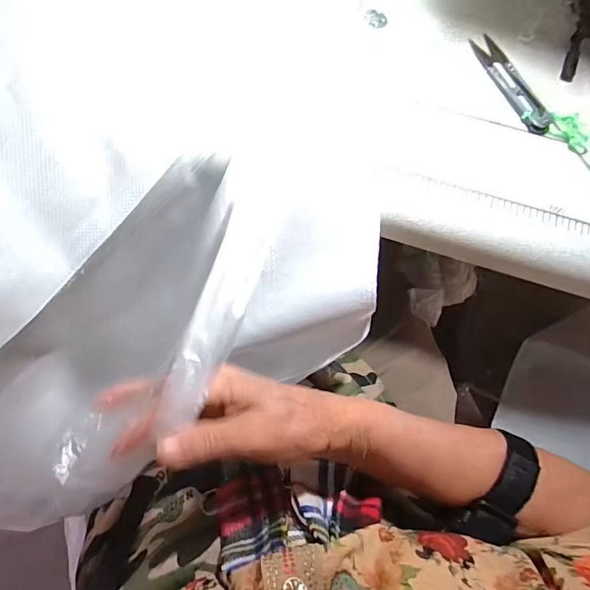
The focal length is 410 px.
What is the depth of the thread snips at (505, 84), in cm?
34.3
